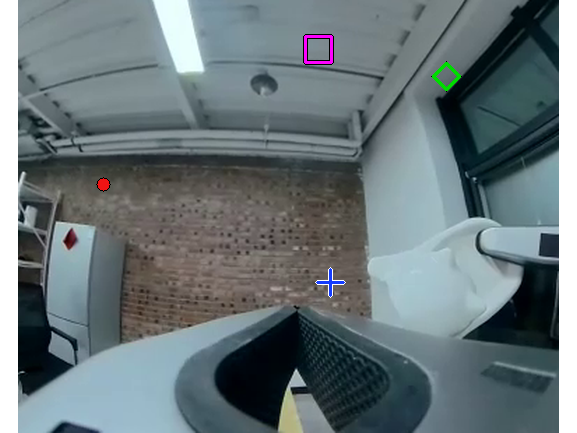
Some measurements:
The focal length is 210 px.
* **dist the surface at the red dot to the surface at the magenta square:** 2.7 meters
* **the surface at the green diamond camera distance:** 1.1 meters
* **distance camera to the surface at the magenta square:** 1.3 meters
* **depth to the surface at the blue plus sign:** 2.0 meters
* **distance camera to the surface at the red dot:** 2.0 meters
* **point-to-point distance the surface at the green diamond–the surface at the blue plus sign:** 2.1 meters
